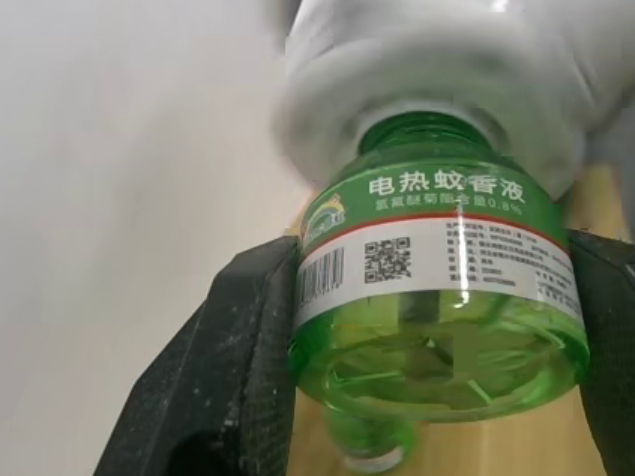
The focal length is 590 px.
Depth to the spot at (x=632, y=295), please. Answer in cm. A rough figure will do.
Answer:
7 centimeters
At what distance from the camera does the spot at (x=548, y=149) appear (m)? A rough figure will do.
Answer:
0.10 meters
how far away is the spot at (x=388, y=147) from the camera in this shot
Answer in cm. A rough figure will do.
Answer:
8 centimeters
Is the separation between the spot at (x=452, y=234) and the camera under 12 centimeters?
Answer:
Yes
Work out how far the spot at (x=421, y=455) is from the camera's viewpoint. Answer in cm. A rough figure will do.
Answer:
34 centimeters
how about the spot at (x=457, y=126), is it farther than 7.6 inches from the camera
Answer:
No
